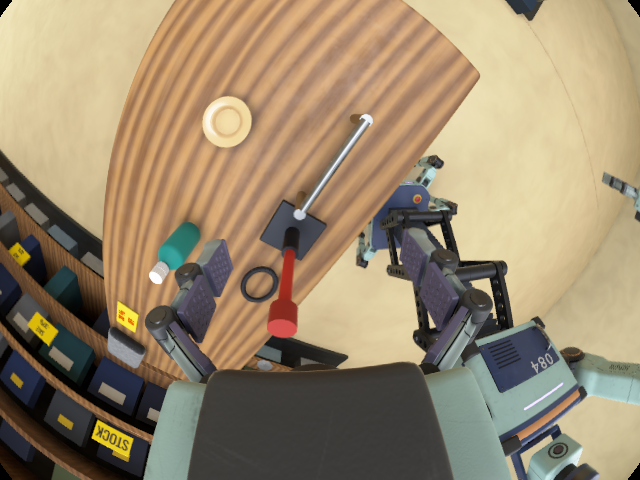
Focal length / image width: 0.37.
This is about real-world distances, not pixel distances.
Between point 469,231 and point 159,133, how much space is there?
194.4cm

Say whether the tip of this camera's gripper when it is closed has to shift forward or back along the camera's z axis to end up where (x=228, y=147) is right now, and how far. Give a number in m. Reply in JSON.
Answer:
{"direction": "forward", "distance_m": 0.296}

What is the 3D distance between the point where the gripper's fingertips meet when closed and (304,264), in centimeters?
48.0

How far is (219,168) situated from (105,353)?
1.79 m

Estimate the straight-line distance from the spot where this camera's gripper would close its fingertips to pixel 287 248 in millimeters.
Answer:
335

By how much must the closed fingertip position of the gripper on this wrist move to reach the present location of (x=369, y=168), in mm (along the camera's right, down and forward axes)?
(111, -161, 350)

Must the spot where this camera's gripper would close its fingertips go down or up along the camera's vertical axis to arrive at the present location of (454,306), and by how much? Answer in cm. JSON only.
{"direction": "down", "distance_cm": 2.3}

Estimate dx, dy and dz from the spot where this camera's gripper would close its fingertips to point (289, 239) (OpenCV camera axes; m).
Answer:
(-0.061, -0.006, 0.350)

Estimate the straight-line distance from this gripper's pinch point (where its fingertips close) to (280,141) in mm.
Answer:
384

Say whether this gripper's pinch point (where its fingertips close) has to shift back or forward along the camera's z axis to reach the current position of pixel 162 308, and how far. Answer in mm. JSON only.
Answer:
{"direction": "back", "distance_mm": 58}

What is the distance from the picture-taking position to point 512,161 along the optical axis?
1284 millimetres

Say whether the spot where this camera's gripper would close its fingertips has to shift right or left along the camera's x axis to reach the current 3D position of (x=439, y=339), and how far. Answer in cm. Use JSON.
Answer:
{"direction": "right", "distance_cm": 4.3}

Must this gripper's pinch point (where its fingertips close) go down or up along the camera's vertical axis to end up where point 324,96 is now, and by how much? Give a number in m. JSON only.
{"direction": "up", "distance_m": 0.291}

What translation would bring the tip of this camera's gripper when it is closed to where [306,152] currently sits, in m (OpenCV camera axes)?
(-0.025, -0.188, 0.328)

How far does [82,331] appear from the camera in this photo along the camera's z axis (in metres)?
0.95

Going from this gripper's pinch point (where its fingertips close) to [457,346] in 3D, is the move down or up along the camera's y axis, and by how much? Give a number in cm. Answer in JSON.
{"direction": "down", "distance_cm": 3.3}

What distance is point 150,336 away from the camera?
80.2 cm

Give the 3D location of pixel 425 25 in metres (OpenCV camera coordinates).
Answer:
(0.225, -0.457, 0.315)

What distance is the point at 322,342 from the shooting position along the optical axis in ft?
7.15

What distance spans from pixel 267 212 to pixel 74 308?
92.27 inches
